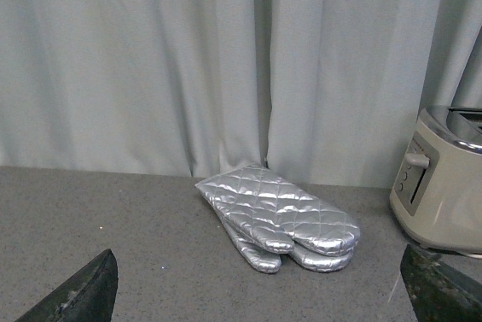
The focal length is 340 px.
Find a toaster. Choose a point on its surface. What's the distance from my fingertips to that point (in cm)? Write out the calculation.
Where the fingertips would meet: pixel (257, 256), depth ≈ 10.2 cm
Toaster: pixel (444, 189), depth ≈ 47.7 cm
Ahead = object depth − fingertip depth = 47.7 − 10.2 = 37.5 cm
Right of the fingertips ≈ 30.1 cm
Down from the fingertips ≈ -2.6 cm
Distance = √(ahead² + right² + down²) = √(37.5² + 30.1² + (-2.6)²) = 48.2 cm
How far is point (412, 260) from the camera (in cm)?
9.3
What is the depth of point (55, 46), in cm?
58.7
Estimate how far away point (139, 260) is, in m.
0.500
